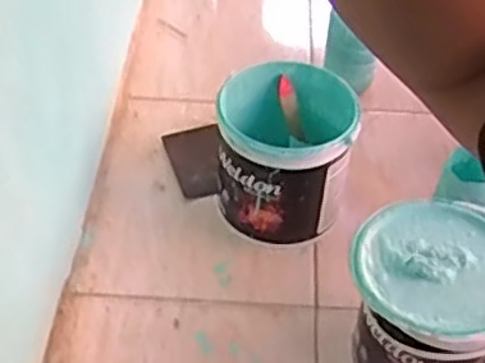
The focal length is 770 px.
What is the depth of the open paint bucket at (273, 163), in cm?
97.0
